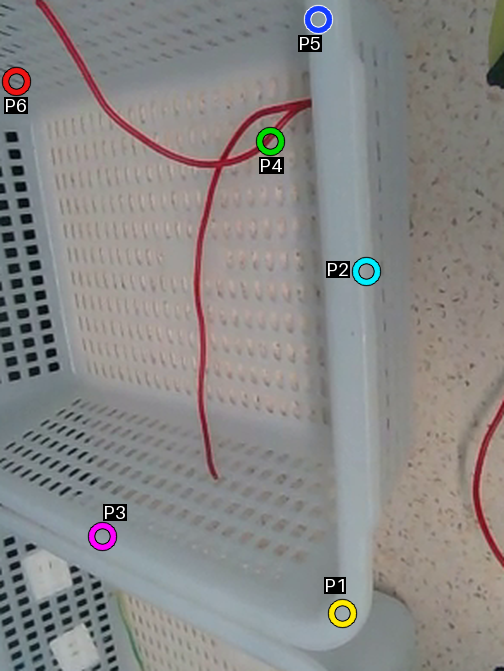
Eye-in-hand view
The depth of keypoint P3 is 33.1 cm.
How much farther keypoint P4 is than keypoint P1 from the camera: 9.0 cm.
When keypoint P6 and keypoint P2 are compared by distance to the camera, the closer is keypoint P2.
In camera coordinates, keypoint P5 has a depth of 18.3 cm.
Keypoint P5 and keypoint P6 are 27.4 cm apart.
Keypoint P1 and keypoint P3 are 14.7 cm apart.
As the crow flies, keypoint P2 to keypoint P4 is 14.5 cm.
